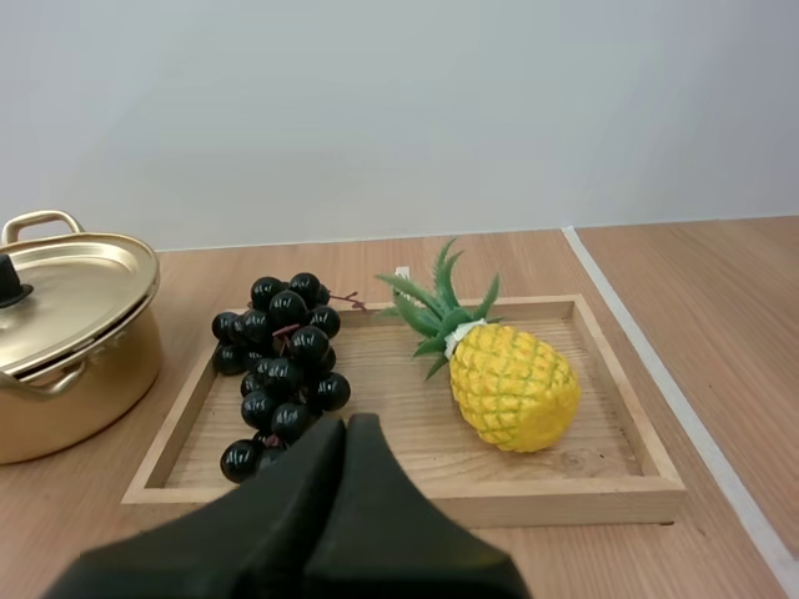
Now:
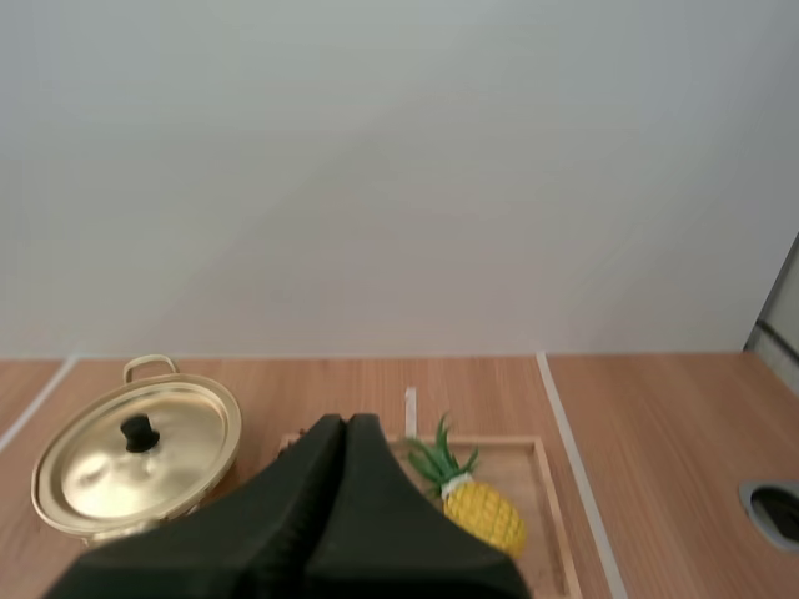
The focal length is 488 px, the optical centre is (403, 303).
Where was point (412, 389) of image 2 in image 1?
[404, 267]
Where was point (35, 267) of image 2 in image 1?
out of view
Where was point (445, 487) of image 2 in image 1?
[450, 338]
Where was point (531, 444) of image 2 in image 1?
[569, 304]
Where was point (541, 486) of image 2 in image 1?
[589, 350]
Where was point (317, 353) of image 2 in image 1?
[283, 238]
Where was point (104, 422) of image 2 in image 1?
out of view
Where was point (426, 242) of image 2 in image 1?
[415, 57]
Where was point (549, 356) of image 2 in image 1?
[579, 230]
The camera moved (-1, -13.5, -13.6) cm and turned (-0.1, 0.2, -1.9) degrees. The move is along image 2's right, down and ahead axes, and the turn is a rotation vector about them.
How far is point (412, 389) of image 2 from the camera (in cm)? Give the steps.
Match in image 1: (404, 267)
Lens distortion: small
Without the rotation = (404, 267) rotated by (0.1, -0.2, 1.9) degrees = (404, 266)
Disparity in y = 266 - 389 = -123 px
Pixels from centre = 266 - 303 = -37 px
Depth = (focal length · move down - pixels from centre · move ahead) / disparity = (488 · (-13.5) - (-37) · (-13.6)) / (-123) = (-6588 - 503.2) / (-123) = -7091.2 / (-123) = 57.7 cm
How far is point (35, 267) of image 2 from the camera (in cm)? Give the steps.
Match in image 1: out of view, so can't triangulate
Depth ≈ 55.9 cm
